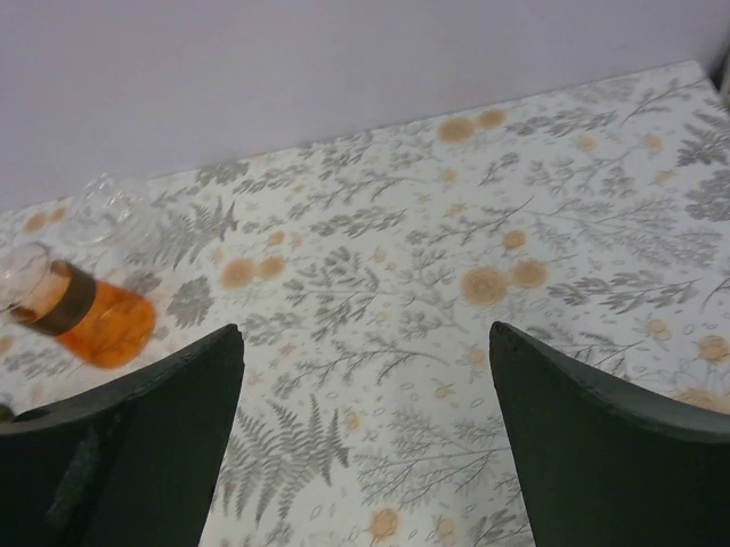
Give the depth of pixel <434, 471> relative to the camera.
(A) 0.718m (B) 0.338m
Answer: B
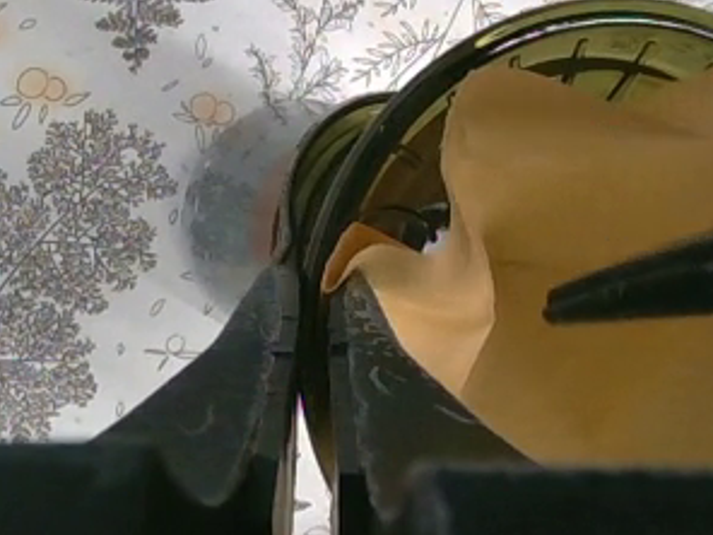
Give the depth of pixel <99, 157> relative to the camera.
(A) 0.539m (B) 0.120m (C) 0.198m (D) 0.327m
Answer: D
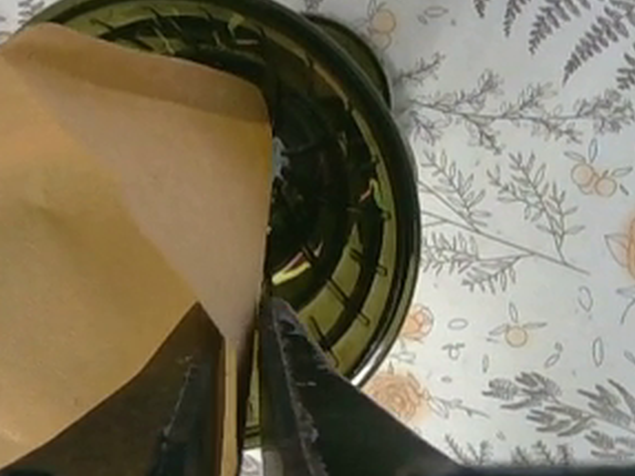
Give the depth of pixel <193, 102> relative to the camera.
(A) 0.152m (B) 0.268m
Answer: A
